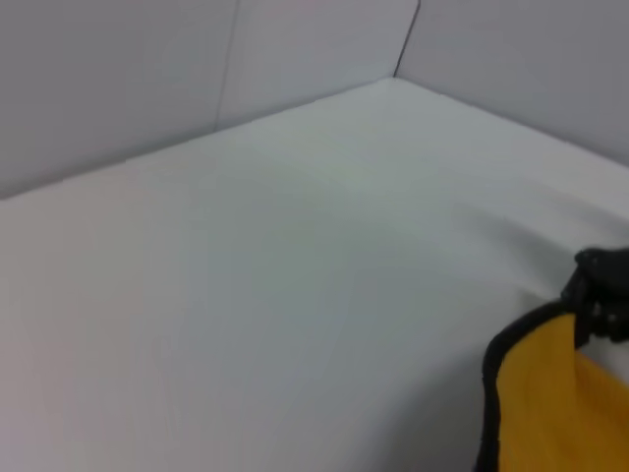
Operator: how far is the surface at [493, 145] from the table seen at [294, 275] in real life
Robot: about 39.3 cm
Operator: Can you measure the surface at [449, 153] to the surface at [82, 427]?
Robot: about 48.5 cm
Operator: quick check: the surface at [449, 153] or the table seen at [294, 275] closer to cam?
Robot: the table seen at [294, 275]
